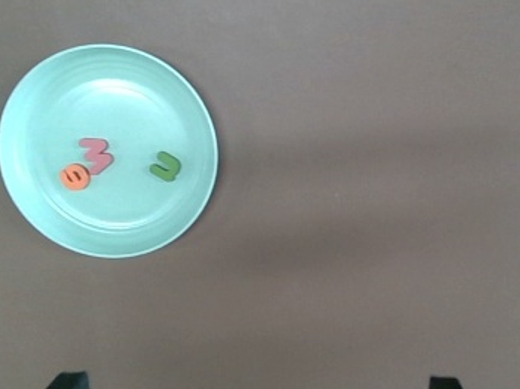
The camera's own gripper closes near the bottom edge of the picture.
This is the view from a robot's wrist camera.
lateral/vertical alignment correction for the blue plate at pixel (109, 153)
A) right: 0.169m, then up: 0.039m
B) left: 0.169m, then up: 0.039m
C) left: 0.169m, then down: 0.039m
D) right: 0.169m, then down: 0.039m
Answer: B) left: 0.169m, then up: 0.039m
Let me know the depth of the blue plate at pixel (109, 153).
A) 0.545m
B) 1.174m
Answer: A) 0.545m
